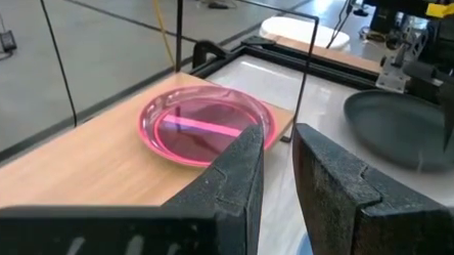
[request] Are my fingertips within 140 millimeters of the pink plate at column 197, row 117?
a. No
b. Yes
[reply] a
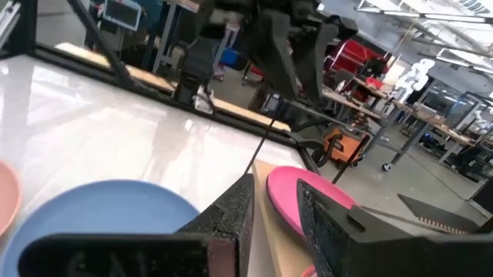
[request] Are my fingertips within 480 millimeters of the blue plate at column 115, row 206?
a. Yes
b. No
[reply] a
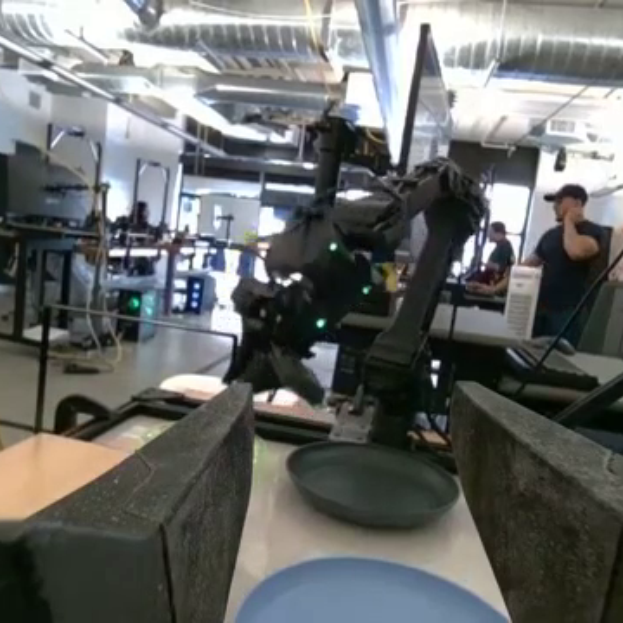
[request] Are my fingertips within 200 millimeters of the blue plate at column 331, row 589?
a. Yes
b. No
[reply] b
